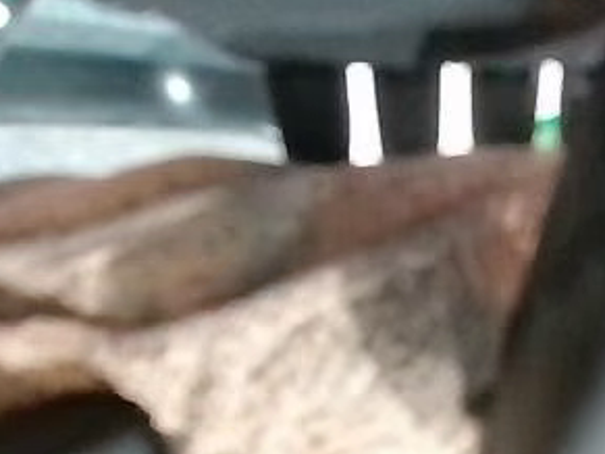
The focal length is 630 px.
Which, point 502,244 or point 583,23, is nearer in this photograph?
point 583,23

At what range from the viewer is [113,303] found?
0.351 ft

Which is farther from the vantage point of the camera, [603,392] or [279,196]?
[279,196]

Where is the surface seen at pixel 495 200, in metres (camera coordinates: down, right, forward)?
(-0.004, 0.030, 0.094)

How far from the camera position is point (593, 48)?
7.1 cm

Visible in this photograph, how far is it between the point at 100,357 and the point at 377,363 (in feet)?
0.137

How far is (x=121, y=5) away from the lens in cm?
7.7

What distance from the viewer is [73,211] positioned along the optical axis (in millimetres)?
116

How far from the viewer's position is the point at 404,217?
0.097 m

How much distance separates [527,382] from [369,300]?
3.0 cm

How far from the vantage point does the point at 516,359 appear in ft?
0.260

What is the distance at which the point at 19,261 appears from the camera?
0.109 meters

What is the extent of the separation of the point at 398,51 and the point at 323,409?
0.062 metres

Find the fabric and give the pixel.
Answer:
(227, 352)

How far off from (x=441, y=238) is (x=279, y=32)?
1.47 inches

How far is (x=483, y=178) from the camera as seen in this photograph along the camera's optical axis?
0.319 feet

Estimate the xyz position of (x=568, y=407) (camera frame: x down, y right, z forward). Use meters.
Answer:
(0.021, 0.031, 0.069)
